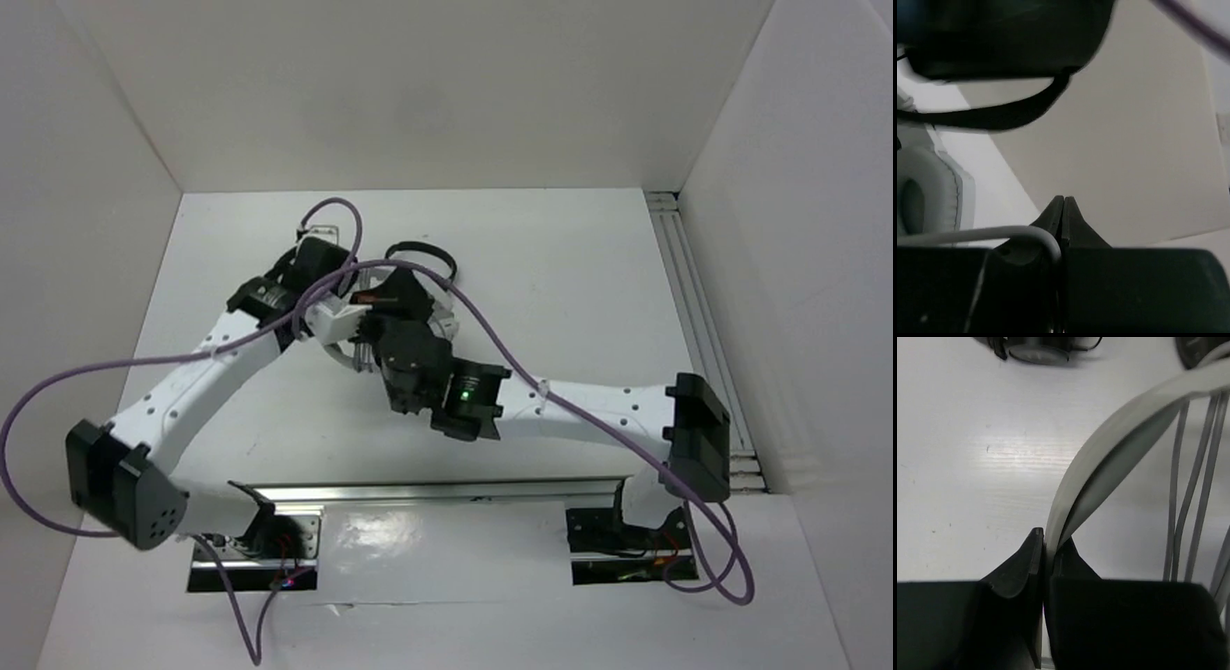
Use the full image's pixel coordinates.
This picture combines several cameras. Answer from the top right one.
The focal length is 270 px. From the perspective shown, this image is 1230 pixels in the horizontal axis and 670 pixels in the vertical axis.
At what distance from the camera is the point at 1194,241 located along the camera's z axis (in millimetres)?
800

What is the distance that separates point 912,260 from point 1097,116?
0.638 m

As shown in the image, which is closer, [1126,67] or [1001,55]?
[1001,55]

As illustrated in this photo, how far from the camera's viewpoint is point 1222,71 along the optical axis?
780mm

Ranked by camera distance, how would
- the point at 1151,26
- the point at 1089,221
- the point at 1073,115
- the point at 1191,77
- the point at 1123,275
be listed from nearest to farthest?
the point at 1123,275, the point at 1151,26, the point at 1191,77, the point at 1073,115, the point at 1089,221

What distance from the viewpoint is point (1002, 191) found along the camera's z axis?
0.728 metres

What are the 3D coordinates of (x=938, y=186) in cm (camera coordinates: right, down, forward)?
(-10.8, 1.8, 24.0)

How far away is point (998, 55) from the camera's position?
0.084 meters

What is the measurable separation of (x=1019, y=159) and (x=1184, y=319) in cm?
75.5

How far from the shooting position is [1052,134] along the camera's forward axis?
70.4cm

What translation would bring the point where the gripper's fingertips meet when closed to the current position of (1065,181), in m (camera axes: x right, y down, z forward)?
(0.007, 0.025, 0.636)

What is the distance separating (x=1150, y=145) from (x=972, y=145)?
1.426 feet

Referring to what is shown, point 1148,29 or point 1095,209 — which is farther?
point 1095,209

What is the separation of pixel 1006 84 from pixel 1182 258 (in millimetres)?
668

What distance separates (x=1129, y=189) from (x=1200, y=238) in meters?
0.275

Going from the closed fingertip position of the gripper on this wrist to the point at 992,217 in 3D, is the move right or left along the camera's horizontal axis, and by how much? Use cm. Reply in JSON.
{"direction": "left", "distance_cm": 17.0}

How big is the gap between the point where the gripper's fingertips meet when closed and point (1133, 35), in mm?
495

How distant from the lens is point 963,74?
8.8 cm

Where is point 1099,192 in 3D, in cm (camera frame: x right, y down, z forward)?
(10.5, 7.3, 78.5)

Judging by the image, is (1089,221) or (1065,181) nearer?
(1065,181)

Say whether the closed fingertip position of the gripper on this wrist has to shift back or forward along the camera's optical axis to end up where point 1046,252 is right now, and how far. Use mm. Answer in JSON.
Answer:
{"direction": "back", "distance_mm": 76}

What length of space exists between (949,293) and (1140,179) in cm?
73.5

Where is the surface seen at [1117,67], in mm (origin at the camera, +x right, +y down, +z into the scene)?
(115, -212, 576)

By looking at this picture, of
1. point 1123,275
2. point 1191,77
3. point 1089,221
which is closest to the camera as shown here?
point 1123,275

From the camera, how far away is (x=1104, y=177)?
0.751 metres

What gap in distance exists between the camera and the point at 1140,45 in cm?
54.0

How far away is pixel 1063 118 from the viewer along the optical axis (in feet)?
2.200
